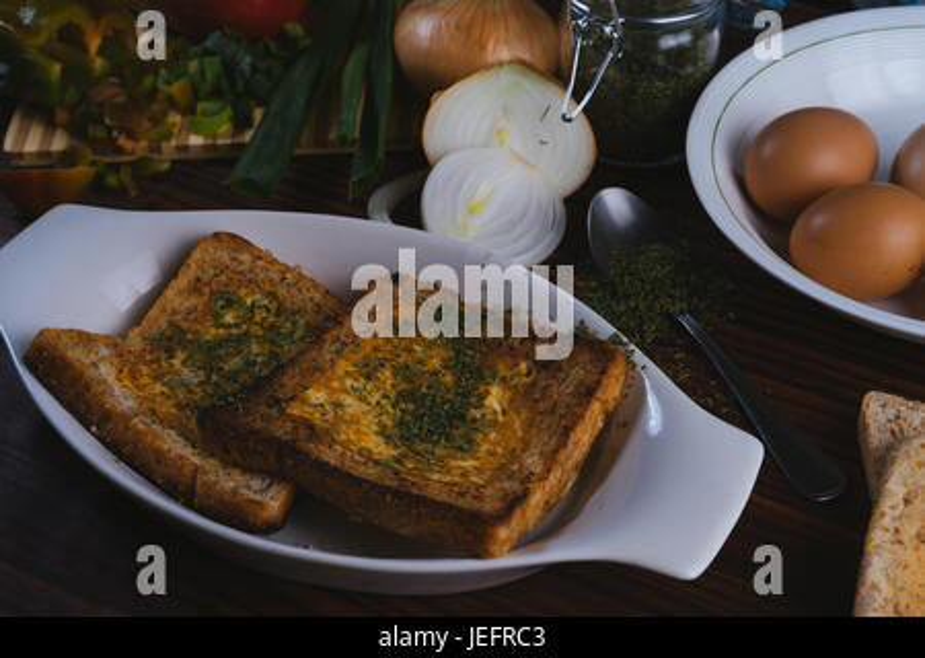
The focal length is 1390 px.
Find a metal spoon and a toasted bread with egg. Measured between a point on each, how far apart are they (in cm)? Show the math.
Metal spoon: at (765, 418), depth ≈ 50.1 cm
Toasted bread with egg: at (426, 428), depth ≈ 46.5 cm
Difference across the image ≈ 12.1 cm
Depth difference = 50.1 − 46.5 = 3.6 cm
Distance = √(difference across the image² + depth difference²) = √(12.1² + 3.6²) = 12.6 cm
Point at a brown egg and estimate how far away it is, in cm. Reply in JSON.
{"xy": [806, 159], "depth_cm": 55.5}
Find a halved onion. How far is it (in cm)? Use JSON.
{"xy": [512, 124], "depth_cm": 59.3}
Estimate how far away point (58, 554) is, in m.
0.46
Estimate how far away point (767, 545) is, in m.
0.47
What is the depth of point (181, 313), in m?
0.51
